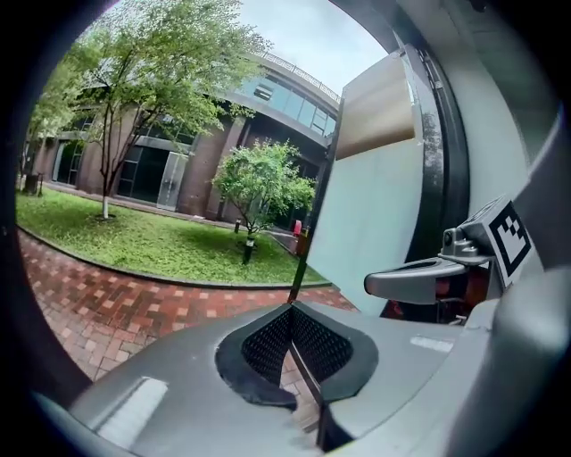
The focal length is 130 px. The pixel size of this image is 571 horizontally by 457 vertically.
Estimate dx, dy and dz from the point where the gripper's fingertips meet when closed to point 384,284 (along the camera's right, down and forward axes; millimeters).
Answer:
(92, 3, 4)

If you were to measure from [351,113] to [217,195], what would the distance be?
5934 mm

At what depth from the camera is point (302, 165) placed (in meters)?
6.82

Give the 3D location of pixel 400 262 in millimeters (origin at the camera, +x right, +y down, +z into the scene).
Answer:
(422, 126, 410)

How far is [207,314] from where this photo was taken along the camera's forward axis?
107.9cm

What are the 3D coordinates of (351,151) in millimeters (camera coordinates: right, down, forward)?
(397, -482, 715)

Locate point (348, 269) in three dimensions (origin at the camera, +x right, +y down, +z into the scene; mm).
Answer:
(308, 202, 633)

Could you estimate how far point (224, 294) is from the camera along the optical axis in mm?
1456

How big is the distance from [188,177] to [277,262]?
18.245 ft

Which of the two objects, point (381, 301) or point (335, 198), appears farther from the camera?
point (335, 198)

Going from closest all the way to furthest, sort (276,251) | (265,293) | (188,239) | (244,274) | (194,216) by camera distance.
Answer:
(265,293)
(244,274)
(188,239)
(276,251)
(194,216)

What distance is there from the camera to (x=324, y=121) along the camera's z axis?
21.197 ft

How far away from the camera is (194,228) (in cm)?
350.0

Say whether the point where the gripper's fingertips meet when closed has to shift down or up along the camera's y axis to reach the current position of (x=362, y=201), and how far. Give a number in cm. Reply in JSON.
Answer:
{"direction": "up", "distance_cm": 19.6}

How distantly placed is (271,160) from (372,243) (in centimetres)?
268.1

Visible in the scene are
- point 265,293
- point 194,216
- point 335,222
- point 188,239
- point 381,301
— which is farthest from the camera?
point 194,216

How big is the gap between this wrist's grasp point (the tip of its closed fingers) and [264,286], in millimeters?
1910

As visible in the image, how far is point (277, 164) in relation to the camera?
2704mm

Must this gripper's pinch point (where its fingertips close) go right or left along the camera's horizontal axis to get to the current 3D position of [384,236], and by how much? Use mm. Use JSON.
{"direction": "right", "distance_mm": 399}

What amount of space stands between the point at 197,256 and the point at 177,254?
1.114ft

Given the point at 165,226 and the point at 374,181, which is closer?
the point at 374,181

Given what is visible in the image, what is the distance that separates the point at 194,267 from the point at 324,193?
6.631 feet

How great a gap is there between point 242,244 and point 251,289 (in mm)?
1978

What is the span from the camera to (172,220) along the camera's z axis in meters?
3.54

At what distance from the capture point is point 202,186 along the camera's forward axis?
5.27 m

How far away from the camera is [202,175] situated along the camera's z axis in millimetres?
5181

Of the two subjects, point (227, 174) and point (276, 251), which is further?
point (276, 251)
